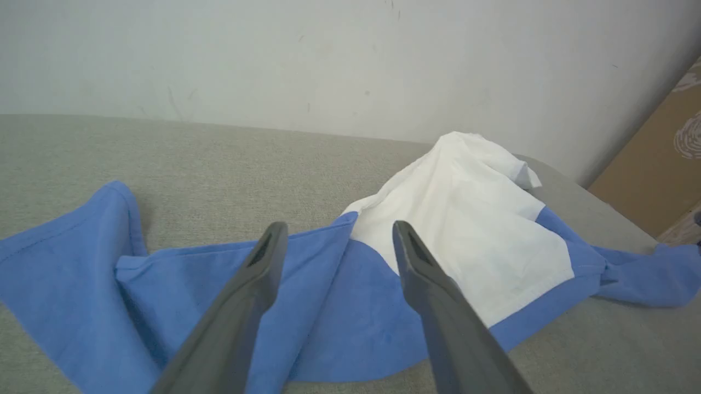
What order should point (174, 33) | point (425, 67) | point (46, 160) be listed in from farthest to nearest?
1. point (425, 67)
2. point (174, 33)
3. point (46, 160)

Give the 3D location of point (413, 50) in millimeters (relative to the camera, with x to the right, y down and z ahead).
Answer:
(134, -292, 560)

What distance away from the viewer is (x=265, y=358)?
0.14m

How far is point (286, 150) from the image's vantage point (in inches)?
14.43

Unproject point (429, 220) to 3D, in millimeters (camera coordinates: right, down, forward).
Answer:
(79, 30, 264)

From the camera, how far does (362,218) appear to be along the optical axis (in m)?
0.25

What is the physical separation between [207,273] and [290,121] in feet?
1.61

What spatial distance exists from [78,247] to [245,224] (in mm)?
115

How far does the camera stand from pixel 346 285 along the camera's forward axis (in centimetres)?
20.2

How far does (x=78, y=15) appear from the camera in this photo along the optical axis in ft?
1.32

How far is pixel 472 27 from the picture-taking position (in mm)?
555

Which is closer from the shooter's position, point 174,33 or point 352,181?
point 352,181

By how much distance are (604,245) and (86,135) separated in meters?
0.67

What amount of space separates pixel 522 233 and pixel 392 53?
44.3cm

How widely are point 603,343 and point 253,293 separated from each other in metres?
0.32

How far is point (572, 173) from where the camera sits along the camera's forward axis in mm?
950

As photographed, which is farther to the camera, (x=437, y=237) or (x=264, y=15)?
(x=264, y=15)

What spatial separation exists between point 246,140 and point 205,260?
250 mm

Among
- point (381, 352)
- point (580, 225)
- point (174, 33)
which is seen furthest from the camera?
point (174, 33)

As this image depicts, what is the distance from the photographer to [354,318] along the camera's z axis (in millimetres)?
188

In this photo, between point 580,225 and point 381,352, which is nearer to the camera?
point 381,352

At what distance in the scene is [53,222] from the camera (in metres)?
0.20

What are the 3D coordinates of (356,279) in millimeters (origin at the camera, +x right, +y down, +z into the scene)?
(6, 68, 207)
